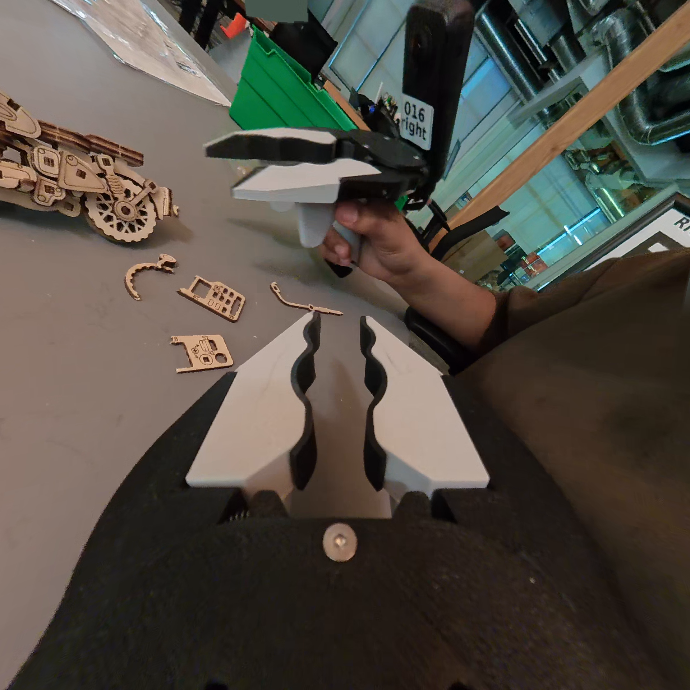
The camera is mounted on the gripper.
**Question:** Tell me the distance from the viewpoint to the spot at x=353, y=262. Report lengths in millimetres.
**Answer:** About 303 mm.

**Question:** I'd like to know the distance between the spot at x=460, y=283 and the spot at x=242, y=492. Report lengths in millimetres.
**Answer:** That's roughly 353 mm.

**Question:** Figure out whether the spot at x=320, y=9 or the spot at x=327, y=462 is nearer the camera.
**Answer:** The spot at x=327, y=462 is closer.

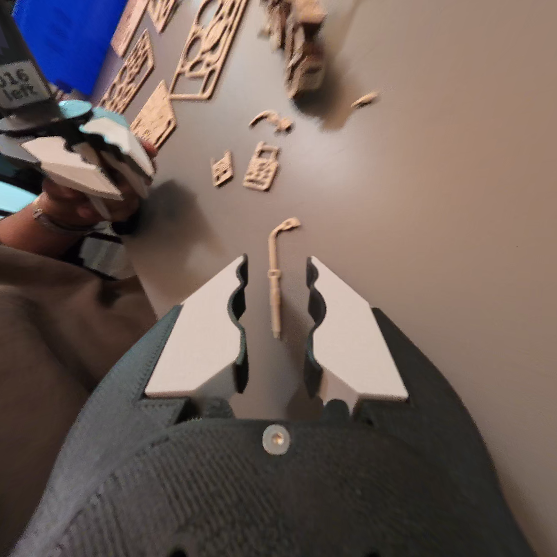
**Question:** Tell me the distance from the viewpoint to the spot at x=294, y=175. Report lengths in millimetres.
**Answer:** About 176 mm.

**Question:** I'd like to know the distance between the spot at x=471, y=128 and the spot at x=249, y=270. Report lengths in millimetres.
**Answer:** That's roughly 157 mm.

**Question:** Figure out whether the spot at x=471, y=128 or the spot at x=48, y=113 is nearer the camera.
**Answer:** The spot at x=471, y=128 is closer.

